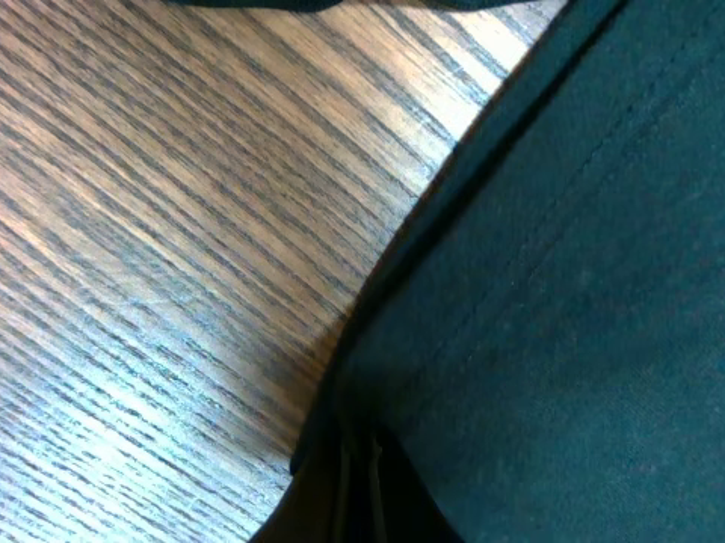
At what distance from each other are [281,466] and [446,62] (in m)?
0.086

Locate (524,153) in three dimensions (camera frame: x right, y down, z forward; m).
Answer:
(0.029, -0.021, 0.089)

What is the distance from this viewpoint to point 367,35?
0.088m

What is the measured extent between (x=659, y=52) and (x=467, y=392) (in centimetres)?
7.2

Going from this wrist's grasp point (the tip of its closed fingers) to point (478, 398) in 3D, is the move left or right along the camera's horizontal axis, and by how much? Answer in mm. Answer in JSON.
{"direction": "right", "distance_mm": 23}

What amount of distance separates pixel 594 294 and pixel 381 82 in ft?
0.186

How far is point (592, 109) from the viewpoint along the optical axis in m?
0.088

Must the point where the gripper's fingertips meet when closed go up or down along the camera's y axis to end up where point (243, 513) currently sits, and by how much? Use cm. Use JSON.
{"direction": "down", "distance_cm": 1.7}

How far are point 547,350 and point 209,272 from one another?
0.067 metres

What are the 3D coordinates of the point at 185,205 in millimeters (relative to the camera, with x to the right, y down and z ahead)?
(-33, -12, 91)

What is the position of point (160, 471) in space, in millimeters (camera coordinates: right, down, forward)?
(-41, 41, 100)

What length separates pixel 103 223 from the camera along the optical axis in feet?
0.297

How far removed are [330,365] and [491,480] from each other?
0.041 meters

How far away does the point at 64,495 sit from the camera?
100 millimetres

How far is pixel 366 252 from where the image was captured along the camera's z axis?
0.309 ft

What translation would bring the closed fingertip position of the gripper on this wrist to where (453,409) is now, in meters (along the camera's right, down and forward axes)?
(0.019, -0.007, 0.000)

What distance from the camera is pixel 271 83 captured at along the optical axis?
88 millimetres

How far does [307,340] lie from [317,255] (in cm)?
1.7

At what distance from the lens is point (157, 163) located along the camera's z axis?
8.9 cm

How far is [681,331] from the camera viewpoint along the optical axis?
0.098 meters

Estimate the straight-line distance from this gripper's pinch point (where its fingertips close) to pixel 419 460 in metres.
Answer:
0.013

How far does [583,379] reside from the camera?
0.319ft
